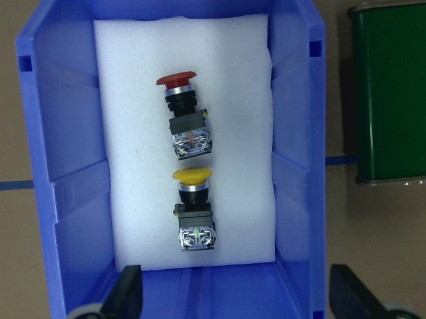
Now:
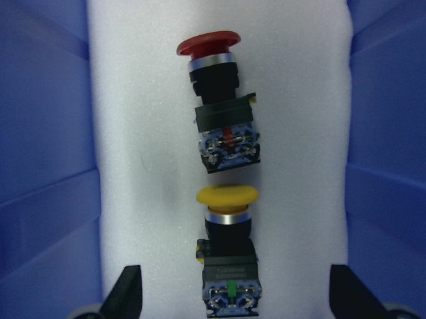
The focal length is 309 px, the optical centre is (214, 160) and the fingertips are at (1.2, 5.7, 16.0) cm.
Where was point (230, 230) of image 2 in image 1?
[194, 195]
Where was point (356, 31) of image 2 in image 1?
[274, 65]
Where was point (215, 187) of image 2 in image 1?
[184, 169]
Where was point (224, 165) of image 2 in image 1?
[189, 154]
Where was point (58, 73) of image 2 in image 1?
[81, 100]
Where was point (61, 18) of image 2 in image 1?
[80, 65]
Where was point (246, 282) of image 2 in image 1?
[205, 227]
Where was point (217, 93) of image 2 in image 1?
[183, 109]
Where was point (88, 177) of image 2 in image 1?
[102, 165]
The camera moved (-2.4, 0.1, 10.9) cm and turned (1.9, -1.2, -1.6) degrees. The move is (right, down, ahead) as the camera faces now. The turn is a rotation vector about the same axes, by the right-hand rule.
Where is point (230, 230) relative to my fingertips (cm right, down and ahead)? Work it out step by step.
Match in image 1: (194, 195)
Lens distortion: small
Corrected for the turn = (194, 195) rotated by (-1.9, 1.2, 1.6) degrees = (199, 205)
Parallax in x = 199 - 230 = -31 px
Pixels from centre = 199 - 214 = -15 px
Depth = (focal length · move right - pixels from centre · move ahead) / parallax = (309 · (-2.4) - (-15) · 10.9) / (-31) = (-741.6 - (-163.5)) / (-31) = -578.1 / (-31) = 18.6 cm
Right of the camera = (x - centre x) · depth / focal length = (230 - 214) · 18.6 / 309 = 1.0 cm
Down from the camera = (y - centre y) · depth / focal length = (230 - 160) · 18.6 / 309 = 4.2 cm
Offset = (right, down, depth) - fingertips = (1.0, 4.2, 18.6) - (1.2, 5.7, 16.0) = (-0.2, -1.5, 2.6) cm
Would closing now pinch that exact spot? no
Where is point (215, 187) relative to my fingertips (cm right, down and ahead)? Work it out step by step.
Match in image 1: (184, 169)
Lens distortion: small
Corrected for the turn = (184, 169) rotated by (-1.9, 1.2, 1.6) degrees = (190, 178)
Parallax in x = 190 - 215 = -25 px
Pixels from centre = 190 - 214 = -24 px
Depth = (focal length · move right - pixels from centre · move ahead) / parallax = (309 · (-2.4) - (-24) · 10.9) / (-25) = (-741.6 - (-261.6)) / (-25) = -480 / (-25) = 19.2 cm
Right of the camera = (x - centre x) · depth / focal length = (215 - 214) · 19.2 / 309 = 0.1 cm
Down from the camera = (y - centre y) · depth / focal length = (187 - 160) · 19.2 / 309 = 1.7 cm
Offset = (right, down, depth) - fingertips = (0.1, 1.7, 19.2) - (1.2, 5.7, 16.0) = (-1.1, -4.0, 3.2) cm
Would closing now pinch that exact spot? no
